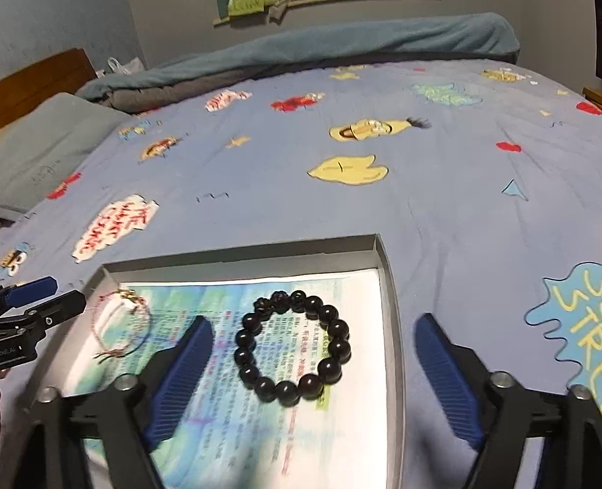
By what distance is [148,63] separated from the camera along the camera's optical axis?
1.940 m

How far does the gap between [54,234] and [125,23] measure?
2.178 meters

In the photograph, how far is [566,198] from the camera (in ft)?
0.766

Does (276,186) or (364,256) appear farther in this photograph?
(276,186)

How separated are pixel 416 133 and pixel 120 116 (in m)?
1.147

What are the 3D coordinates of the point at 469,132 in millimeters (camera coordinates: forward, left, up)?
(384, -252, 167)

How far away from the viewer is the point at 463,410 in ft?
0.216

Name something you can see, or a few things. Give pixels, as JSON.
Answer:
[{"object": "grey pillow", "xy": [33, 155]}, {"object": "black bead bracelet", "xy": [288, 396]}]

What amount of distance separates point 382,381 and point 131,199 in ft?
1.585

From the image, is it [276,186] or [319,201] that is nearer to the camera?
[319,201]

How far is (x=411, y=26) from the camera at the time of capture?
2.674 ft

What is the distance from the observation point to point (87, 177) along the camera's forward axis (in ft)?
2.059

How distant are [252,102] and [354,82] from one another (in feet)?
0.911

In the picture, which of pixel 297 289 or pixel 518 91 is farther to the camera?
pixel 518 91

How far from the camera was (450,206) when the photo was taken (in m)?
0.271

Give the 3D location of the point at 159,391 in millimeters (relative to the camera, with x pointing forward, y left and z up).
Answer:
(72, 40, -41)

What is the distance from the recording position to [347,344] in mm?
183

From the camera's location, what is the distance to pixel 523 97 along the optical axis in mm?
467
